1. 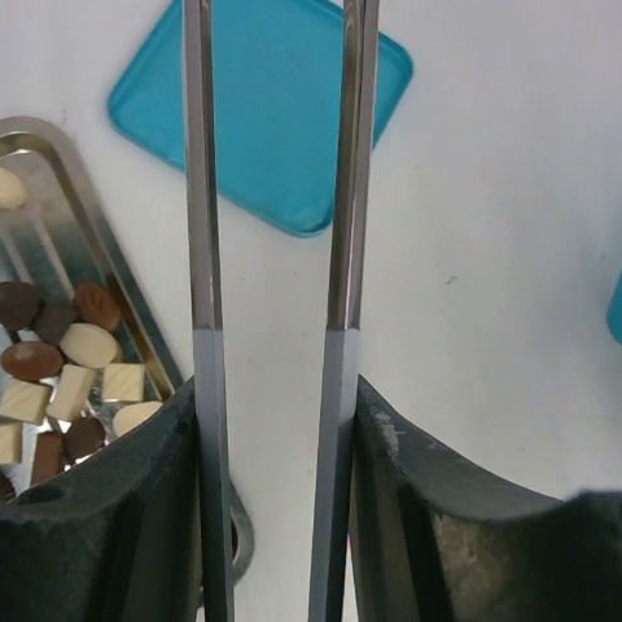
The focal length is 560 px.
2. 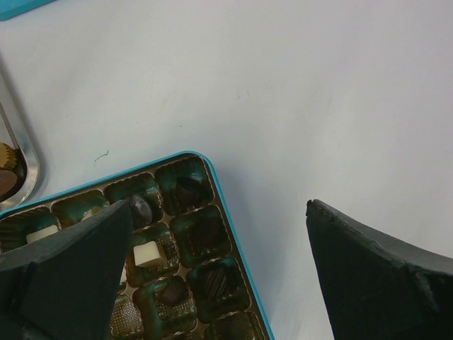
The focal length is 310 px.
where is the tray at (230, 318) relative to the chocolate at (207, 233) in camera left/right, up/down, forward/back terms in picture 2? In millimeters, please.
20 to the right, 69 down, 7 back

